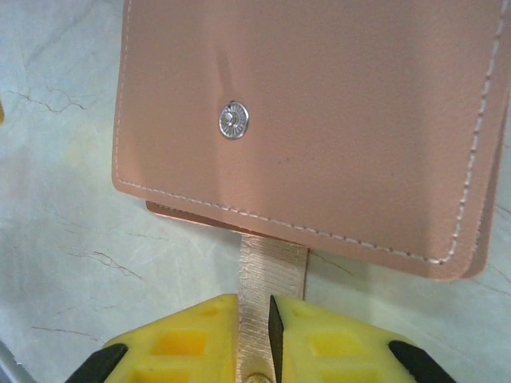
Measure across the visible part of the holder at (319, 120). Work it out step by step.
Physical size ≈ 10.1 cm
Edges: (113, 140), (502, 140)
Apparent size = 502 − 113 = 389 px
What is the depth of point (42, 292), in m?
0.17
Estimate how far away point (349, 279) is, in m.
0.08
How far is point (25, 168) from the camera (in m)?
0.17
